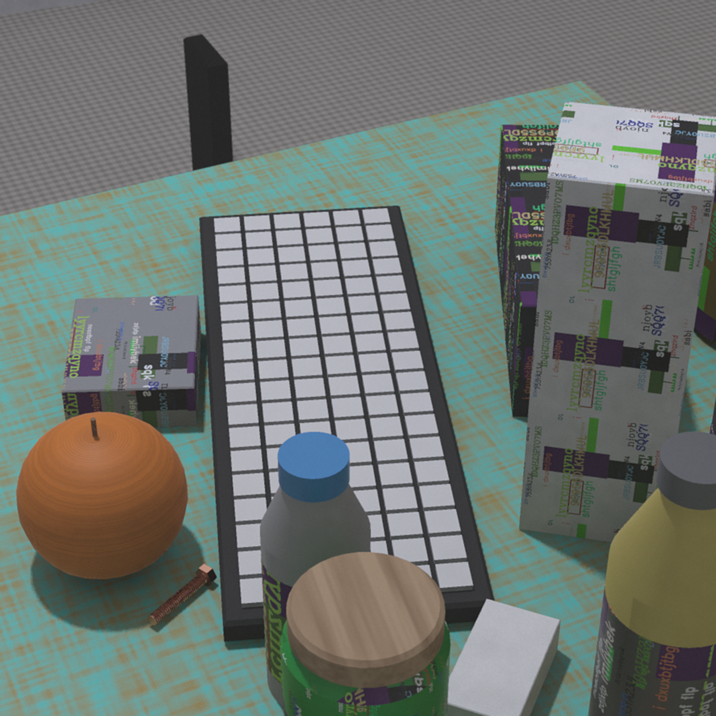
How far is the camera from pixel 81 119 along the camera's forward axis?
277.6 cm

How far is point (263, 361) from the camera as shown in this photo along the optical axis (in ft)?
3.042

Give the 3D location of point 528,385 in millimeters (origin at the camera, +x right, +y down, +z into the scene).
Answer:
(93, 15, 900)

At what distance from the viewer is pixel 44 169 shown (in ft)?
8.681

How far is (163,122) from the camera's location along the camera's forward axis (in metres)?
2.768

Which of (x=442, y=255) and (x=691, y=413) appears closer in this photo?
(x=691, y=413)

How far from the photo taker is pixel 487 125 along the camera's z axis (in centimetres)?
117.4

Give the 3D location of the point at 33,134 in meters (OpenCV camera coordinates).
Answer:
(-0.541, -0.373, 2.736)

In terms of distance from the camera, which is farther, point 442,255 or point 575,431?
point 442,255

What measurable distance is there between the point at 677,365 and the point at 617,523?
10.5cm

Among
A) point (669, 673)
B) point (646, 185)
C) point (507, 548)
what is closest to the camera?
point (669, 673)

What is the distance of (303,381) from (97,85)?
6.764 ft

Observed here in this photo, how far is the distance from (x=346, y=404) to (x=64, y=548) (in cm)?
19.1

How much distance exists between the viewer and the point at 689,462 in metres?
0.612

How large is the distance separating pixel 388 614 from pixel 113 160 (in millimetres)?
2125

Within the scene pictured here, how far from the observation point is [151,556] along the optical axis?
0.792m

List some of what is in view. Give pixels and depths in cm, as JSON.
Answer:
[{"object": "box", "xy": [613, 311], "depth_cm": 75.0}]

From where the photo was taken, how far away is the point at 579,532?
32.87 inches
